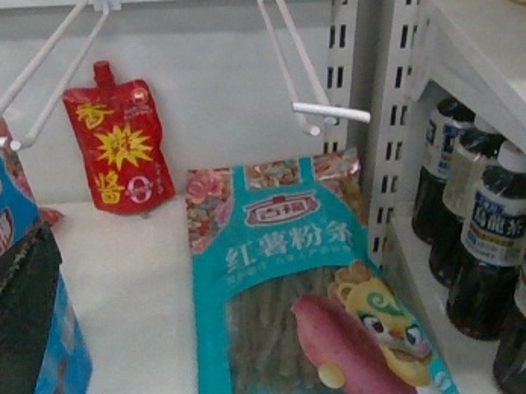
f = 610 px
fingers -> the teal snack bag located at (x=322, y=370): lateral, vertical, depth? Report lengths in centimeters. Leave out the unit. Count right and up and forward as positive.
Answer:
4.9, -32.8, 22.3
